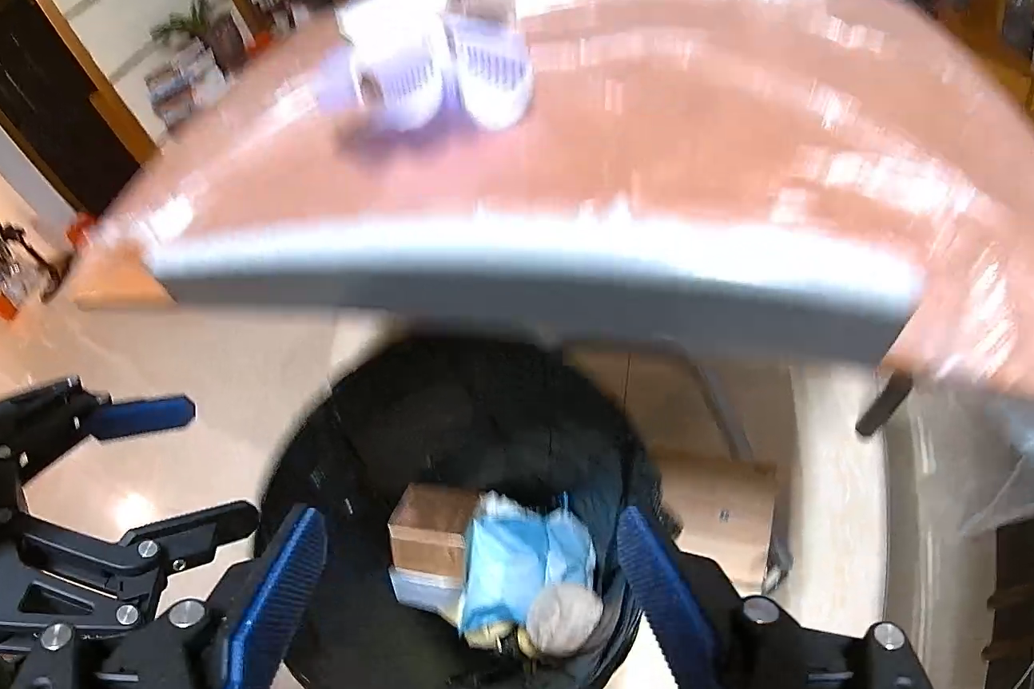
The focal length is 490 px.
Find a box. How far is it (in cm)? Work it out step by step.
Position in the image: (429, 523)
Edge pixels: (389, 522), (463, 535)
Apparent size = √((463 − 389)² + (535 − 522)²) = 75 px
True size ≈ 5.7 cm
Distance = focal length × true size ÷ apparent size = 490 × 5.7 ÷ 75 = 37.2 cm
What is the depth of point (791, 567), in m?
0.72
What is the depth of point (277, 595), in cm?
8.4
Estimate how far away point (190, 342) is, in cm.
144.5
